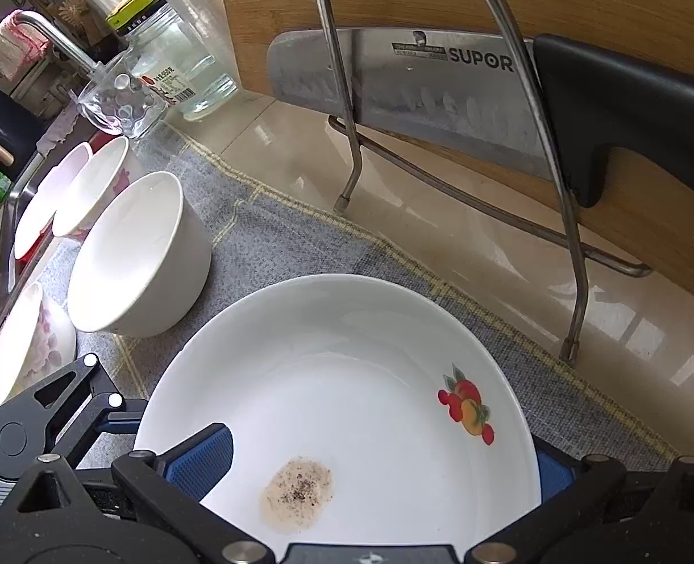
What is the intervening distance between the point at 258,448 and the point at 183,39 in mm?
353

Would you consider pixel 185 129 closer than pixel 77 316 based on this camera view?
No

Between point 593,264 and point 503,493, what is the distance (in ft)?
0.362

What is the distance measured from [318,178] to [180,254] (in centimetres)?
9.7

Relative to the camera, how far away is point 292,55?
177 mm

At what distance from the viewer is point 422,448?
0.134m

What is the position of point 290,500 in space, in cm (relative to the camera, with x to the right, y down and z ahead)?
(-2.3, 8.2, 14.5)

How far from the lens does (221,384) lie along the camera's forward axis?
0.167 meters

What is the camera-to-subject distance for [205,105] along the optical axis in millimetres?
382

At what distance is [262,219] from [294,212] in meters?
0.020

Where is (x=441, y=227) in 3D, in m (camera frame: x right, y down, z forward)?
(0.046, -0.027, 0.202)

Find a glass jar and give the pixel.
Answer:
(179, 73)

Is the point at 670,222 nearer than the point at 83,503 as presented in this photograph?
No

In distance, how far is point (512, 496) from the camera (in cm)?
9.7

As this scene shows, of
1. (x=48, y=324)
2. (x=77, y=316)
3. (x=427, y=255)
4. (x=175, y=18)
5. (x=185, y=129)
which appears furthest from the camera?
(x=185, y=129)

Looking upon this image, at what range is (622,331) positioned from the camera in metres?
0.142

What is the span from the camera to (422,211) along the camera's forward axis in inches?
8.31

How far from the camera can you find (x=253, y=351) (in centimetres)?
16.8
